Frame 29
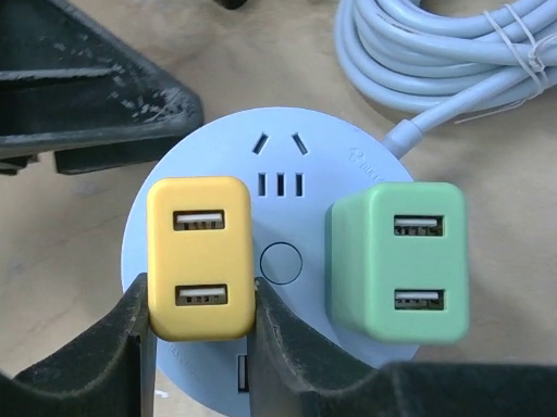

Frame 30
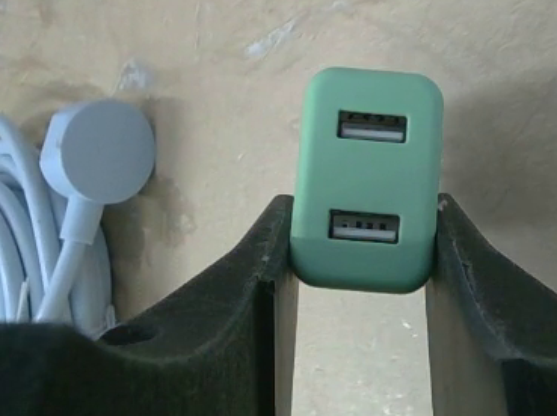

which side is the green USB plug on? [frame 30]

Right.

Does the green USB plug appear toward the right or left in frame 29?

Right.

